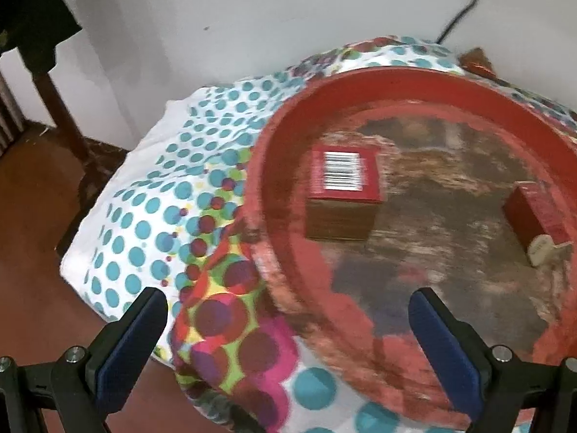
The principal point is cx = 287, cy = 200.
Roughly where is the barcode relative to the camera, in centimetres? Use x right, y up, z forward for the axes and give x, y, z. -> (3.3, 2.4, 18.0)
